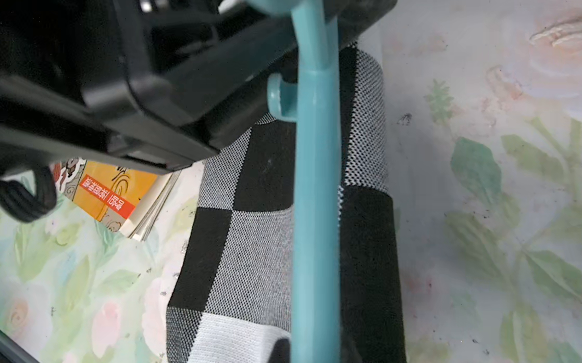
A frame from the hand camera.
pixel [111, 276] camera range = 35.0 cm
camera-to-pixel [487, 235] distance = 24.8 cm
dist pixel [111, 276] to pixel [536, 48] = 41.9 cm
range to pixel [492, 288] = 24.0 cm
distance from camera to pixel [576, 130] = 24.4 cm
